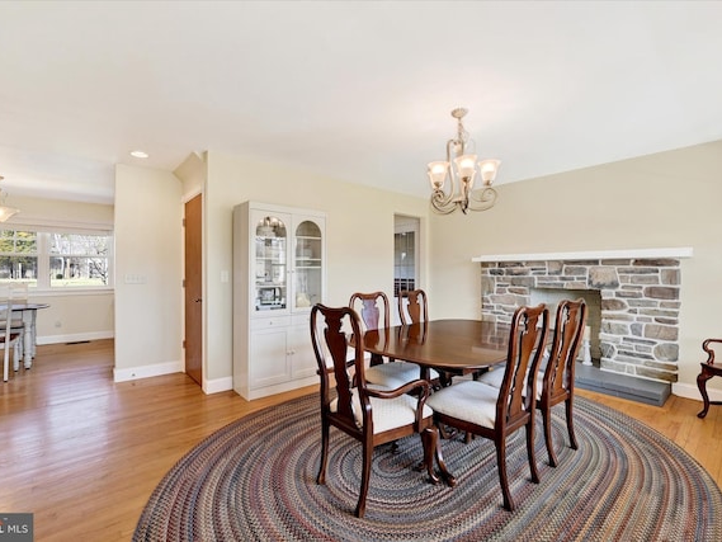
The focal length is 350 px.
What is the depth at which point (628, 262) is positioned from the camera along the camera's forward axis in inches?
144

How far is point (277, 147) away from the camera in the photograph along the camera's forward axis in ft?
10.7

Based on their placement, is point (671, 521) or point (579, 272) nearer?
point (671, 521)

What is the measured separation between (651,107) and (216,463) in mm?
3819

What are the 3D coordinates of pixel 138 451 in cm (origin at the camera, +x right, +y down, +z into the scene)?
(-149, 120, 229)

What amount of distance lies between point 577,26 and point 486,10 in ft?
1.59

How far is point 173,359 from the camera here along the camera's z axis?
13.4 ft

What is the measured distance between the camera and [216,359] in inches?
135

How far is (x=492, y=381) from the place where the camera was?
2437 millimetres

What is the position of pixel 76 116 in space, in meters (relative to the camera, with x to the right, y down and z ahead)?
(-2.13, -1.16, 2.55)

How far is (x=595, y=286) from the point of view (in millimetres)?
3865

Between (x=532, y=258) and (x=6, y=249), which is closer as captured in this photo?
(x=532, y=258)

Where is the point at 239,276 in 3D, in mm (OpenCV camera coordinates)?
(-1195, 49, 3377)

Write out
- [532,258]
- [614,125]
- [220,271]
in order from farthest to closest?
[532,258] > [220,271] > [614,125]

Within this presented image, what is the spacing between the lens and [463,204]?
8.33 feet

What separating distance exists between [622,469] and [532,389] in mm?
869

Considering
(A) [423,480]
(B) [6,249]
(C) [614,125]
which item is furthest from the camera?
(B) [6,249]

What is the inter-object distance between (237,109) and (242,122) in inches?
8.2

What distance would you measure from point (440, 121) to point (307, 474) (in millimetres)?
2622

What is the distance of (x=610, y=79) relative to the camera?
217 centimetres

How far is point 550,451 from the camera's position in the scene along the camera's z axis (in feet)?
7.14

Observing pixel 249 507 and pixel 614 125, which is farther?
pixel 614 125

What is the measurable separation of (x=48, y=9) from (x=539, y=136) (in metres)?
3.34
